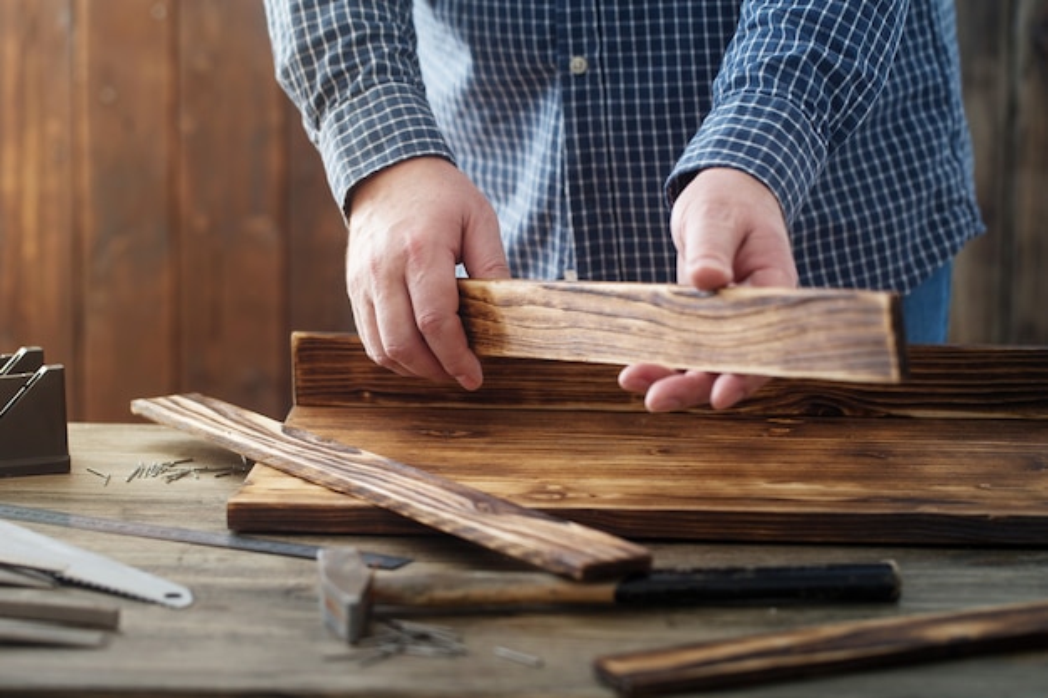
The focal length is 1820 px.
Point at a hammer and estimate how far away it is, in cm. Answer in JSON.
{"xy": [548, 588], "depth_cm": 97.6}
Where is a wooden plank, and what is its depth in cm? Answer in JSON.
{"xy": [404, 491], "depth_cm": 111.1}
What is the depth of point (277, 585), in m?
1.021
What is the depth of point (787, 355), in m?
1.038
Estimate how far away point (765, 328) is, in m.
1.046
